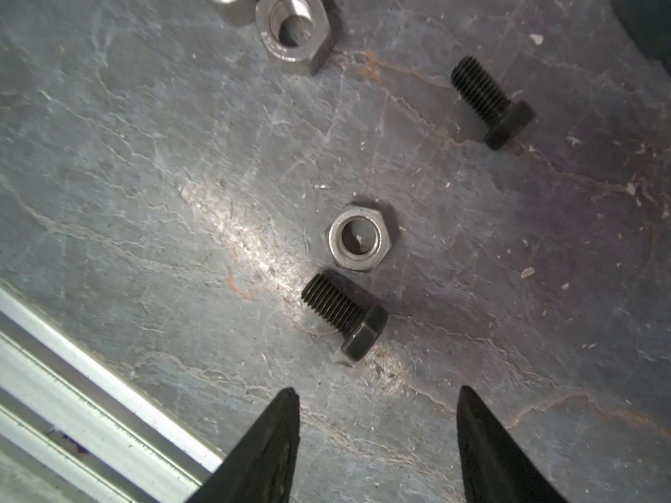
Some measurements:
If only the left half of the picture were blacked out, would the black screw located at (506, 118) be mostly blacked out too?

No.

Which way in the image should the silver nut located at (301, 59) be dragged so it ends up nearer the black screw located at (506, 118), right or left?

Right.

